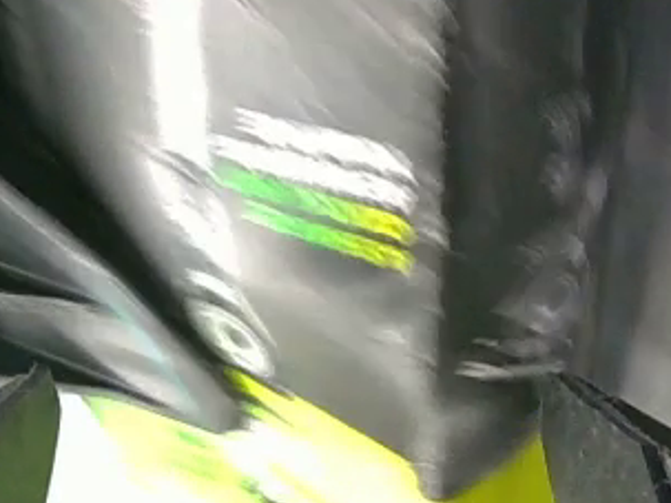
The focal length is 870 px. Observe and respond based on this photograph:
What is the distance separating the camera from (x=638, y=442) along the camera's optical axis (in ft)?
0.35

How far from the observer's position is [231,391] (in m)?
0.18

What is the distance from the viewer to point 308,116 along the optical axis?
5.18 inches

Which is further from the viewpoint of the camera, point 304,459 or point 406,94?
point 304,459

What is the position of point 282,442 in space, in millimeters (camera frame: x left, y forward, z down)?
(11, 174, 38)

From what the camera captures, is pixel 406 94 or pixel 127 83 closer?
pixel 406 94

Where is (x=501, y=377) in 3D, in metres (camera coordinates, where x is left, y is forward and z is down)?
(-0.028, 0.147, 0.021)

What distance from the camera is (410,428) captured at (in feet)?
0.47

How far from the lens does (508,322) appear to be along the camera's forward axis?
0.14m

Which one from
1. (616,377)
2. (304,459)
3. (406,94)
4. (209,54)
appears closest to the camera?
(406,94)

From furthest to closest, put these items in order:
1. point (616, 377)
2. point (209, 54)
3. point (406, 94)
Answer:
point (616, 377), point (209, 54), point (406, 94)

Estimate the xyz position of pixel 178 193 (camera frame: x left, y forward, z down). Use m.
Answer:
(0.029, 0.159, -0.011)

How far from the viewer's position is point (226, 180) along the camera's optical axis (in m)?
0.15

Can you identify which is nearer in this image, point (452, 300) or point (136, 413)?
point (452, 300)

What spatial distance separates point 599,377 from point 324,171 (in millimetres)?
101

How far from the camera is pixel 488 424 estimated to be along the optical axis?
0.487 feet

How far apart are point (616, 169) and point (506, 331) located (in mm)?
59

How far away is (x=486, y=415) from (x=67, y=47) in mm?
101

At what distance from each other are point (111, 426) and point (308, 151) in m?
0.11

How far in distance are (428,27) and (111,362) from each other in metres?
0.11

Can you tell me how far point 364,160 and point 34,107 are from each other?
3.22 inches

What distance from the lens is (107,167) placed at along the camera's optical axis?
0.553 feet

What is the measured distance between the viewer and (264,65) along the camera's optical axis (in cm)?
13.4
